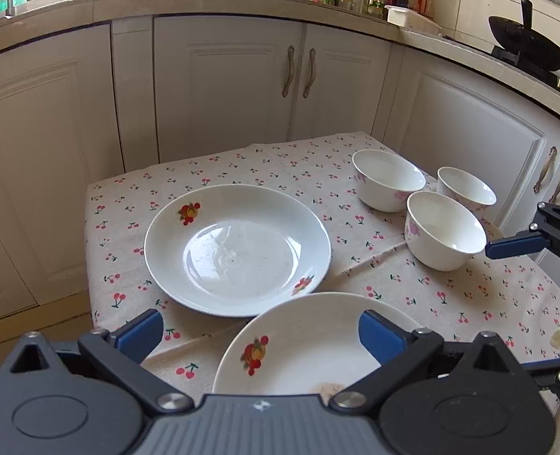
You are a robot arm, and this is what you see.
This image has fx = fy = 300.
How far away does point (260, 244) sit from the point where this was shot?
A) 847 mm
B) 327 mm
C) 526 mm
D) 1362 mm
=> B) 327 mm
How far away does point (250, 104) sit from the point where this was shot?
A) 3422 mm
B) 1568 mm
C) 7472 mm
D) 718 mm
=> D) 718 mm
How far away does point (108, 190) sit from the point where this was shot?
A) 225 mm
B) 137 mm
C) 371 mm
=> C) 371 mm
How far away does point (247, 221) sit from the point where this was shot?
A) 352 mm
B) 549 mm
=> A) 352 mm
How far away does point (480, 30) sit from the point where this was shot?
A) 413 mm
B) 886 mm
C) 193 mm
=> B) 886 mm
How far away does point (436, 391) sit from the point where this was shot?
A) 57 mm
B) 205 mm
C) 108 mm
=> A) 57 mm
